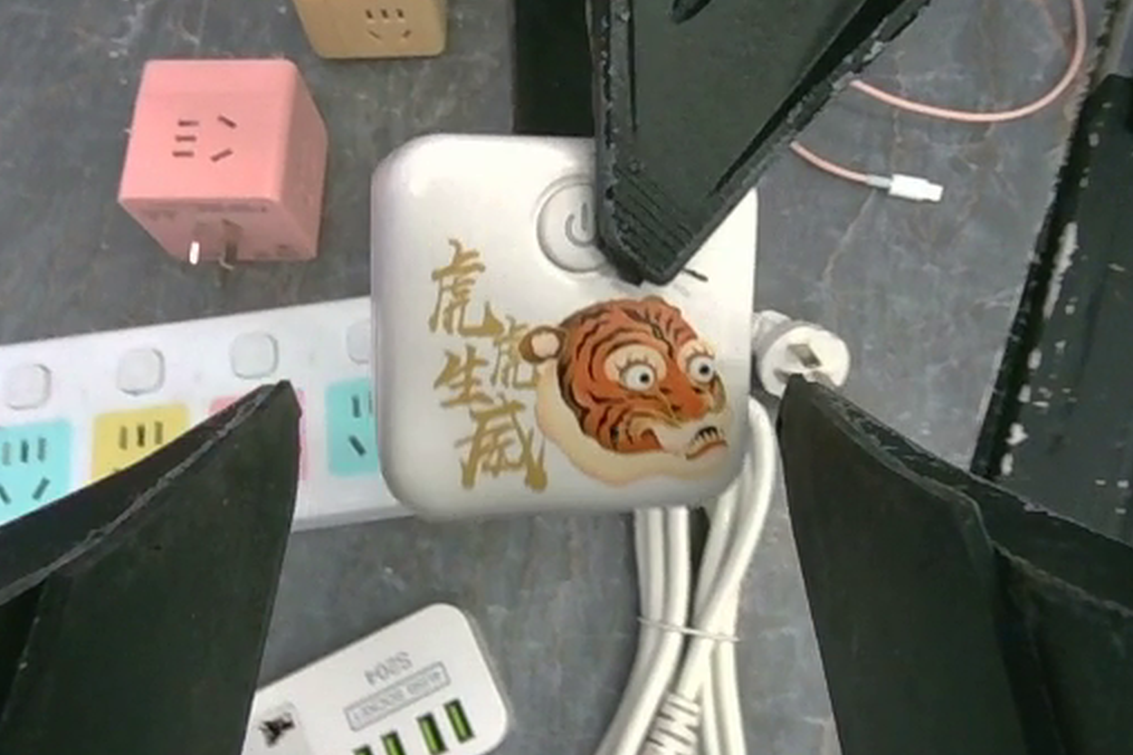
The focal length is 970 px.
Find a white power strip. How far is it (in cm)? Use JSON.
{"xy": [16, 463], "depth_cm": 33.8}
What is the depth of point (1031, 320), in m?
0.384
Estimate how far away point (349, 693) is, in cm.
31.0
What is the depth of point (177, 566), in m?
0.098
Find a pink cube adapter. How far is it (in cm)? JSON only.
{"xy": [224, 161], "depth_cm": 34.7}
